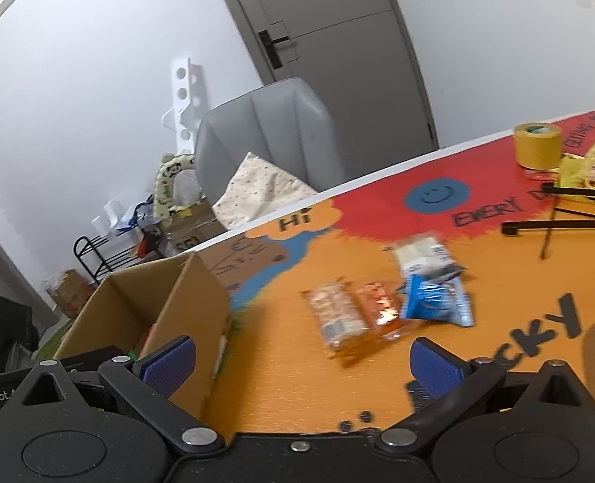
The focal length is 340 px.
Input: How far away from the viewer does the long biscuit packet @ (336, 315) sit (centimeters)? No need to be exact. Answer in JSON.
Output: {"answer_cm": 30}
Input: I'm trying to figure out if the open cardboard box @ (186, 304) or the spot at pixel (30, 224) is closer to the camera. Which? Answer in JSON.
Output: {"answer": "open cardboard box @ (186, 304)"}
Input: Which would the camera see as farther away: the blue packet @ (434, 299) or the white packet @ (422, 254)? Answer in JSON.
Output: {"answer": "white packet"}
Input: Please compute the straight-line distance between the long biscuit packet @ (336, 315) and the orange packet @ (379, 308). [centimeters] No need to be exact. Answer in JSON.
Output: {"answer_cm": 4}
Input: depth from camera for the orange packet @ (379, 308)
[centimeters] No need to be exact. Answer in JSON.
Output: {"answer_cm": 30}
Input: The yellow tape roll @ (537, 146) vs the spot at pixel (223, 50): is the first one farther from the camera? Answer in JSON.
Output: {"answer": false}
